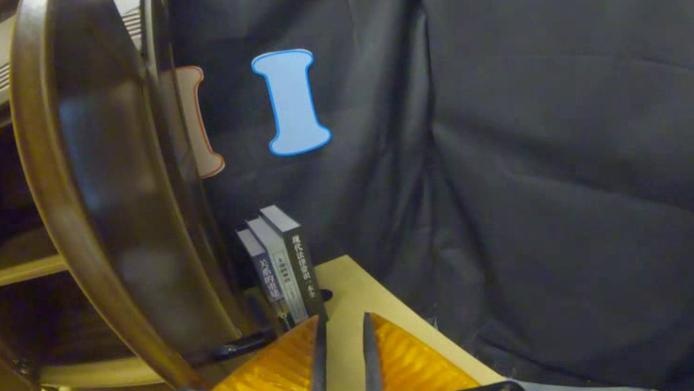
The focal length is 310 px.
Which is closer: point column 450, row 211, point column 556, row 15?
Point column 556, row 15 is closer to the camera.

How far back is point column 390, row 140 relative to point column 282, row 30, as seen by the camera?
Looks like 174 mm.

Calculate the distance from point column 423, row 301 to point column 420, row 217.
Around 392 mm.

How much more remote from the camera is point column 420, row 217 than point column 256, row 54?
Estimated 304 mm.

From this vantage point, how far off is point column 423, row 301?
I'd say 1049 mm.

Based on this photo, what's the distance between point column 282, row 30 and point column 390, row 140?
Roughly 454 mm in a straight line.

